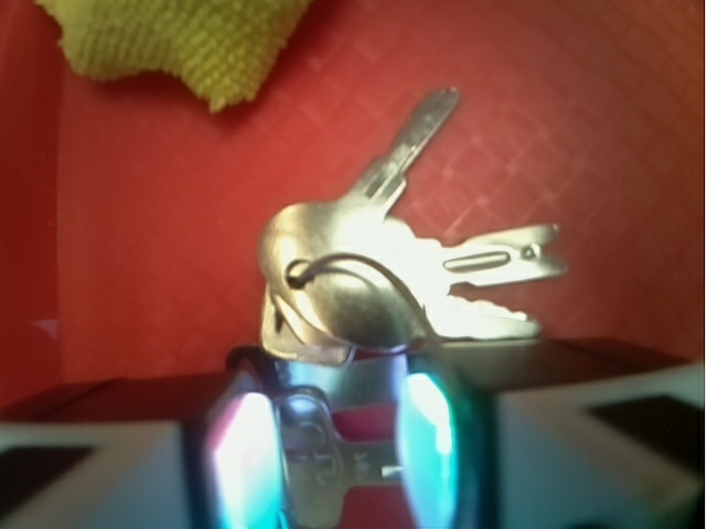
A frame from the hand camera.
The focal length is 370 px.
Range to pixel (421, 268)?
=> about 2.6 inches
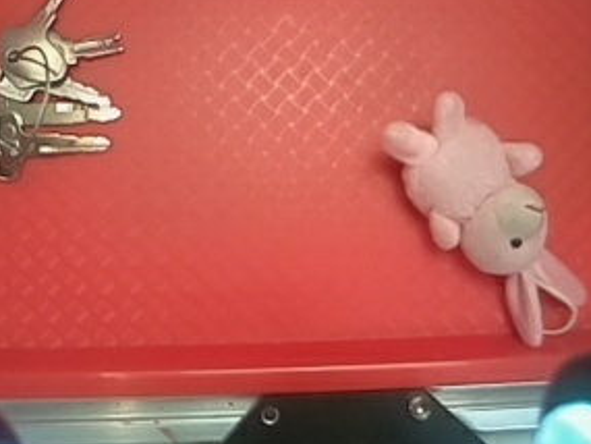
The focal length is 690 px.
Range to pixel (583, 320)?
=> about 11.0 inches
